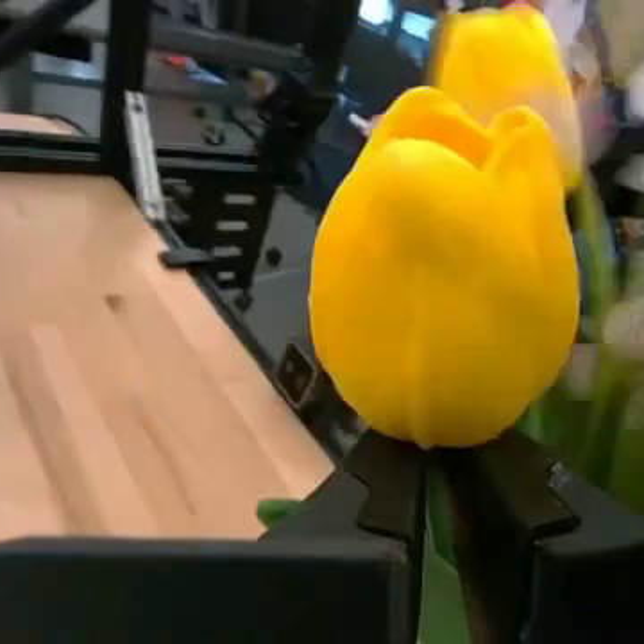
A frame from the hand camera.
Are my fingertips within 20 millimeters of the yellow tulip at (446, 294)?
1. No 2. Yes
1.
